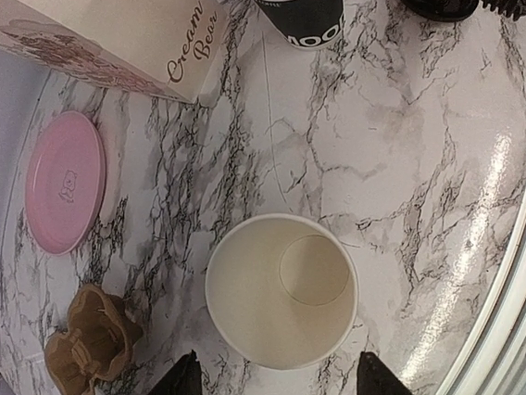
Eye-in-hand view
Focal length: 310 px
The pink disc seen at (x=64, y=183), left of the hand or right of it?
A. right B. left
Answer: B
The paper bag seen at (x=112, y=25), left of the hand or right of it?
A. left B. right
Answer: A
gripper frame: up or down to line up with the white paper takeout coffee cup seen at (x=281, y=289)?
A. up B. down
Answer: B
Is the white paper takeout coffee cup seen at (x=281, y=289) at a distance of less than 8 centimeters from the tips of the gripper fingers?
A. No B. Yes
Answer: A
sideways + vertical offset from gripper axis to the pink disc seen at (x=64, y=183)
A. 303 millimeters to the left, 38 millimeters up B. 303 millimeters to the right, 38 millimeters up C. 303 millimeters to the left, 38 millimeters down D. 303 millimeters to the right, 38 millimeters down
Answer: C
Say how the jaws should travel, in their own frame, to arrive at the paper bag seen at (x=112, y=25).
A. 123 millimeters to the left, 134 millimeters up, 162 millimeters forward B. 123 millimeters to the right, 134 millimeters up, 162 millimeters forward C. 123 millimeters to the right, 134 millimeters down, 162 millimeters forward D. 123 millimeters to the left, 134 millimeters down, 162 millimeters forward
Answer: A
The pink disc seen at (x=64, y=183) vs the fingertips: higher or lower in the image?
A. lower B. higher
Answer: B
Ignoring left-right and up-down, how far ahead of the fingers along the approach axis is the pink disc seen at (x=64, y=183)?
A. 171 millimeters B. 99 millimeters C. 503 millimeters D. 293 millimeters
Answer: D
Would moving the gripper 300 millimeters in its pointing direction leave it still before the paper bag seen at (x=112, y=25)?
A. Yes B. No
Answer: B
